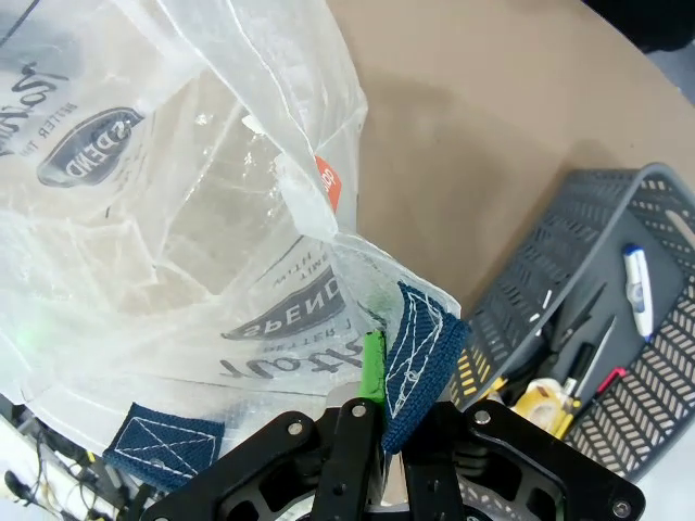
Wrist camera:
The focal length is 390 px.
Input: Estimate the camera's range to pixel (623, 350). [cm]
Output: 34.4 cm.
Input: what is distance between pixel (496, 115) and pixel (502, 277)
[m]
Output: 0.147 m.
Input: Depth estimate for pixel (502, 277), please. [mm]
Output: 341 mm.
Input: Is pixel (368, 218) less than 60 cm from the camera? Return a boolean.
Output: True
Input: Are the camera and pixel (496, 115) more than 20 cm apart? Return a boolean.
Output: True
